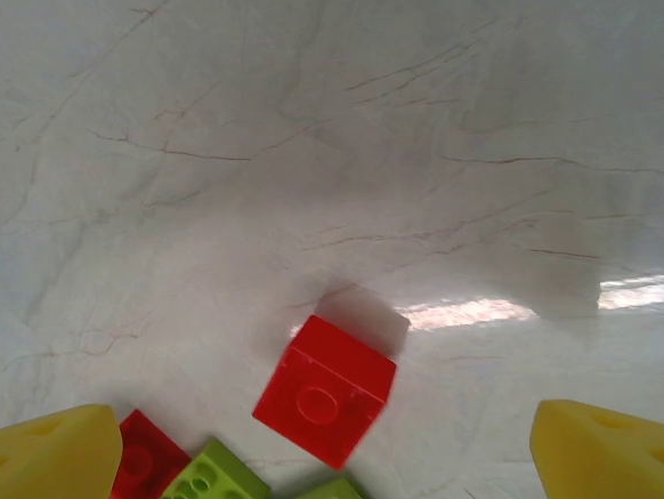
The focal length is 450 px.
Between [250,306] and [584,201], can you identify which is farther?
[250,306]

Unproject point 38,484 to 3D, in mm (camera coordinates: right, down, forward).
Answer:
(-45, 36, 66)

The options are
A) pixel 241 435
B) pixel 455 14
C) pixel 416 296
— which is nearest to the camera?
pixel 455 14

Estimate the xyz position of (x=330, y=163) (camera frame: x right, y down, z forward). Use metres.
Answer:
(-0.001, -0.024, 0.129)

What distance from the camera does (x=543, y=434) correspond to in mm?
90

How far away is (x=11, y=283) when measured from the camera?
18.4 centimetres

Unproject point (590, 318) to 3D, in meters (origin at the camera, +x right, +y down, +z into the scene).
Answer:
(0.070, 0.018, 0.122)

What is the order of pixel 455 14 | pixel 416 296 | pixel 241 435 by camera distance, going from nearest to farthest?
pixel 455 14
pixel 416 296
pixel 241 435

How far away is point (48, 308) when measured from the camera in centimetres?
18.2

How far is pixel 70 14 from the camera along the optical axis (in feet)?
0.45

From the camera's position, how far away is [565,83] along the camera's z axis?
107mm

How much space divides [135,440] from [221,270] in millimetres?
86

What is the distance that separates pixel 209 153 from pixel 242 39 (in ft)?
0.11

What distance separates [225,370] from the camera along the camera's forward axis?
16.5 cm

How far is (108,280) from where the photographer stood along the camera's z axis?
16.8 centimetres

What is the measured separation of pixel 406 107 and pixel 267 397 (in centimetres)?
9.2

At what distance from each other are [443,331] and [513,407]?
0.03 metres

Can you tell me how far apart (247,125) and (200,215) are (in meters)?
0.04

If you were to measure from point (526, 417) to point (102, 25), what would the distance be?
0.18 metres

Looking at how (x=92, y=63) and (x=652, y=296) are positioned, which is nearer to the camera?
(x=652, y=296)

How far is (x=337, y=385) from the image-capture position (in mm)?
125

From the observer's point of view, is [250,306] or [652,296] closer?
[652,296]

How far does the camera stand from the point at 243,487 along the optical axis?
0.17 metres
